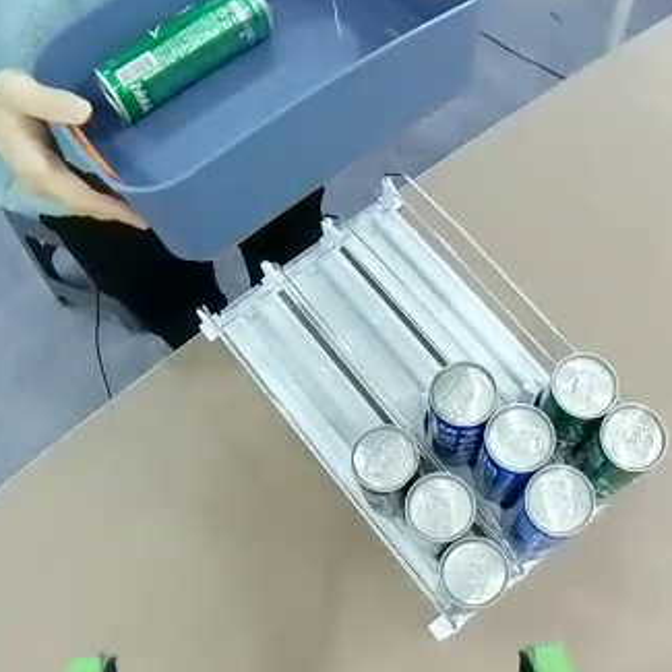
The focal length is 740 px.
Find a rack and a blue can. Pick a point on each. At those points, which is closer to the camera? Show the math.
Rack: at (344, 333), depth ~ 71.0 cm
Blue can: at (555, 509), depth ~ 50.8 cm
Depths: 50.8 < 71.0
Closer to the camera: blue can
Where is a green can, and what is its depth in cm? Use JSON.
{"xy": [228, 23], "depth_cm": 47.8}
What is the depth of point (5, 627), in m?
0.673
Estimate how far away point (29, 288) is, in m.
1.790
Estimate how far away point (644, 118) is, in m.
0.744
